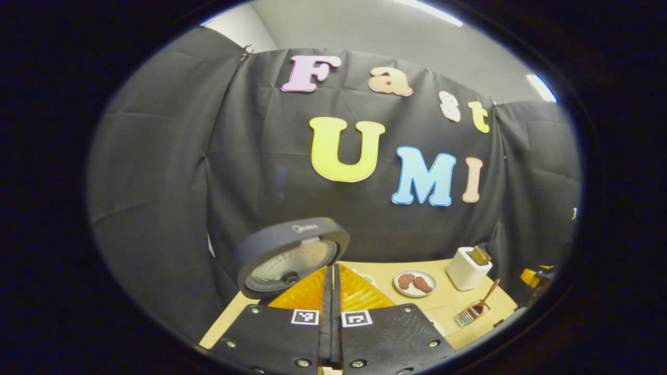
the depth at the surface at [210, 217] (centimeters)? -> 75.9
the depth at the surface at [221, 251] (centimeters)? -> 81.1
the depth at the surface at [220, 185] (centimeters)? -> 74.7
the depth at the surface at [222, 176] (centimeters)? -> 74.2
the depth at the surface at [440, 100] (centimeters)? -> 71.1
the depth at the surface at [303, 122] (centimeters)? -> 73.6
